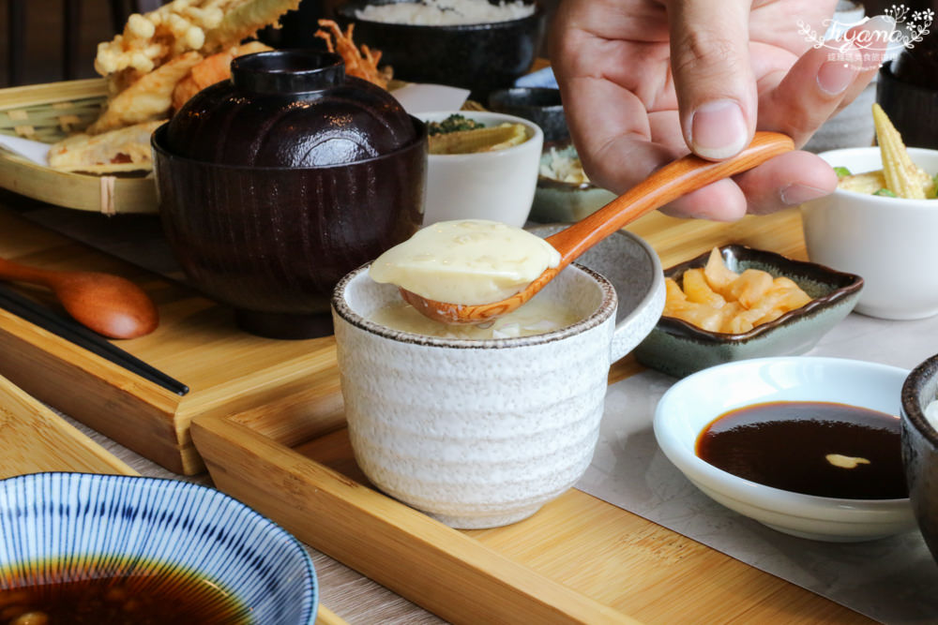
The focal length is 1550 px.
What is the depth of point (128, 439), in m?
0.537
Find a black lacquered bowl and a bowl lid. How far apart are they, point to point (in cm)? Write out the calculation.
Black lacquered bowl: pixel (287, 186), depth ~ 53.6 cm
Bowl lid: pixel (289, 115), depth ~ 53.8 cm
Gap across the image ~ 2.5 cm
Depth gap = 53.8 - 53.6 = 0.2 cm
Straight-line distance = sqrt(gap across the image**2 + depth gap**2) = sqrt(2.5**2 + 0.2**2) = 2.5 cm
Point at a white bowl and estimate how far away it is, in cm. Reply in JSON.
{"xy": [768, 388], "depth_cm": 52.0}
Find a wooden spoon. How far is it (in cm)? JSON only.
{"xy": [612, 222], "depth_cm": 50.8}
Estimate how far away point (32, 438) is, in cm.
50.4
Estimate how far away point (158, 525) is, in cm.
42.4
